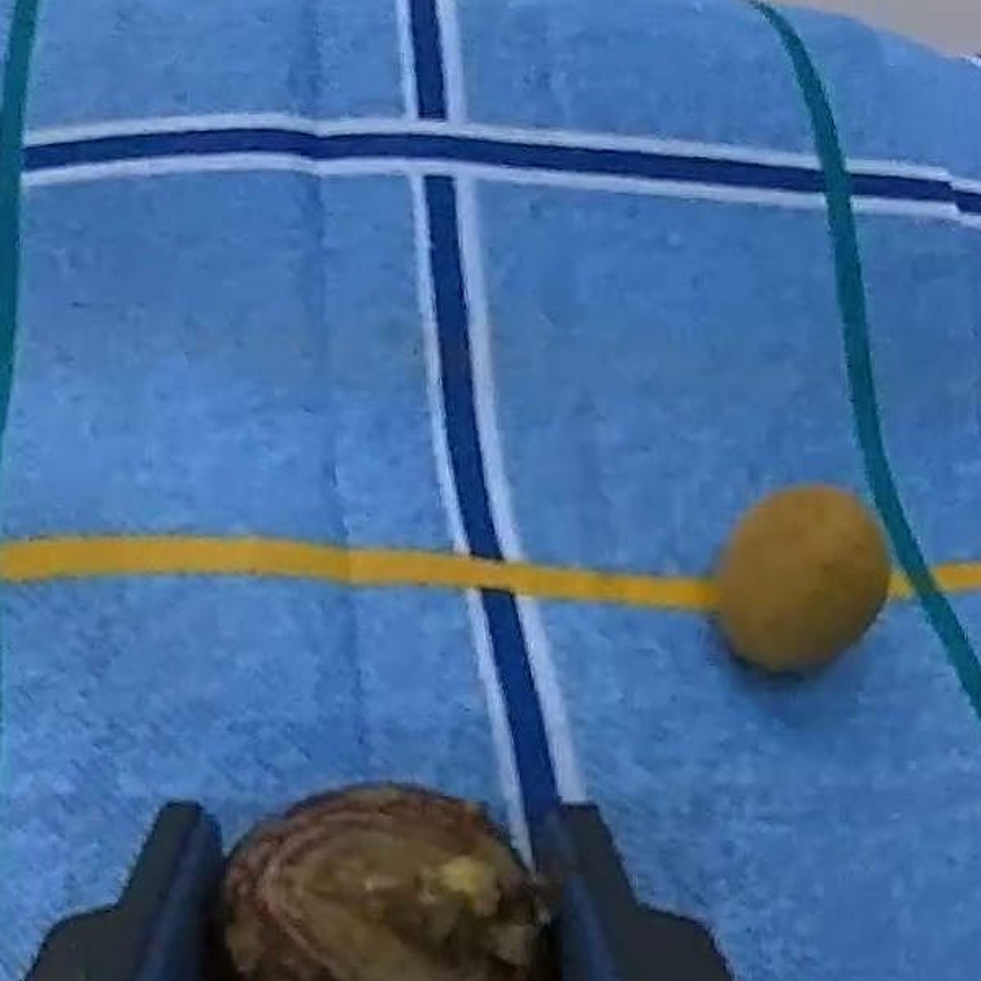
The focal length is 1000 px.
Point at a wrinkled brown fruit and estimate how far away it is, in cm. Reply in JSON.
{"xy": [385, 963], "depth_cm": 9.6}
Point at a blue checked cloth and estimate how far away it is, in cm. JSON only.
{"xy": [210, 380], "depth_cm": 16.6}
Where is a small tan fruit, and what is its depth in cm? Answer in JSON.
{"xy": [803, 579], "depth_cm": 13.3}
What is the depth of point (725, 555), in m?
0.15
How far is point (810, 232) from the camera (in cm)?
16.9
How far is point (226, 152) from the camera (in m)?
0.17
